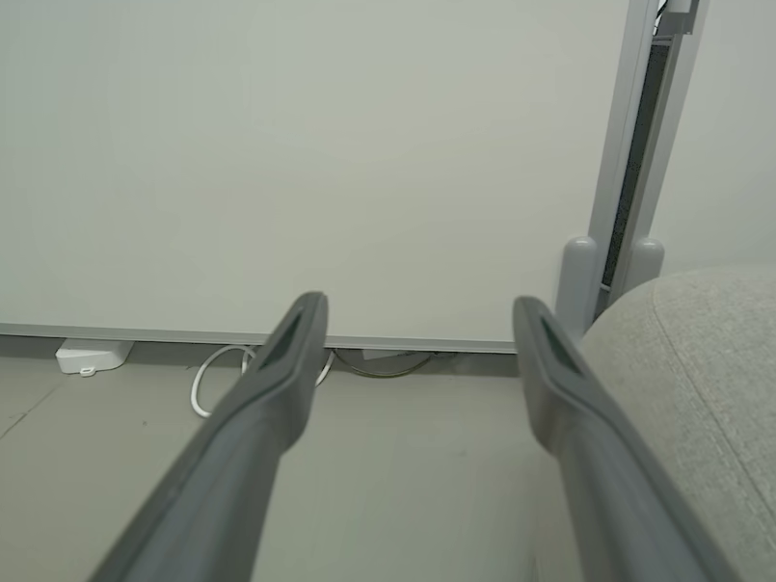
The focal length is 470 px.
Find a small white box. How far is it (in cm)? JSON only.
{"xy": [92, 357], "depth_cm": 71.1}
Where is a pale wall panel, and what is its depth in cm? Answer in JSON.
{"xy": [245, 135], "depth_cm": 53.6}
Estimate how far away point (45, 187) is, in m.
0.579
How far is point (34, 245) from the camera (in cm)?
62.1
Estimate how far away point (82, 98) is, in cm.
52.3
